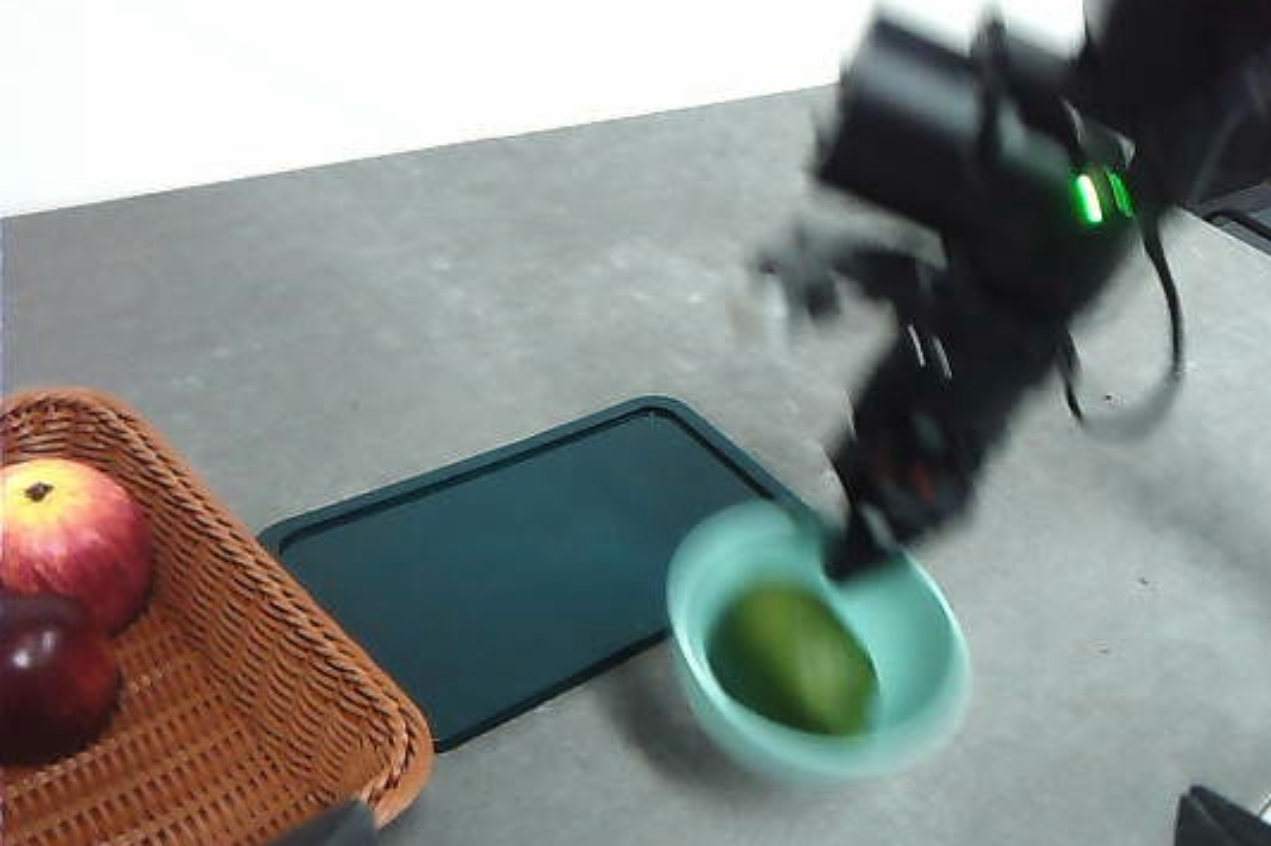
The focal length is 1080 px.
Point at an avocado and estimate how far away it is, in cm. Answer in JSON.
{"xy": [795, 661], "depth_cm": 45.8}
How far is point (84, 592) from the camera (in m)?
0.439
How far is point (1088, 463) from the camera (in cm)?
73.3
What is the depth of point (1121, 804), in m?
0.524
